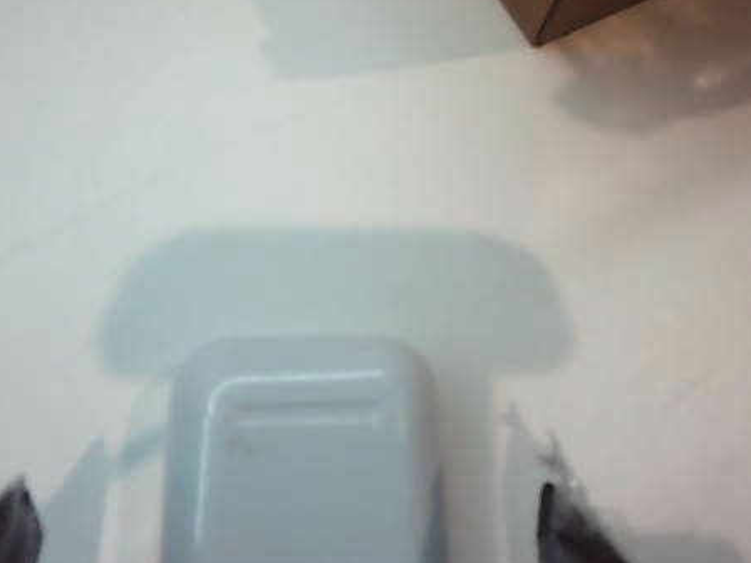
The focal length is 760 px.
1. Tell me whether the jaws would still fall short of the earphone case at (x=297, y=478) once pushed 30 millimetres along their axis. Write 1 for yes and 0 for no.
0
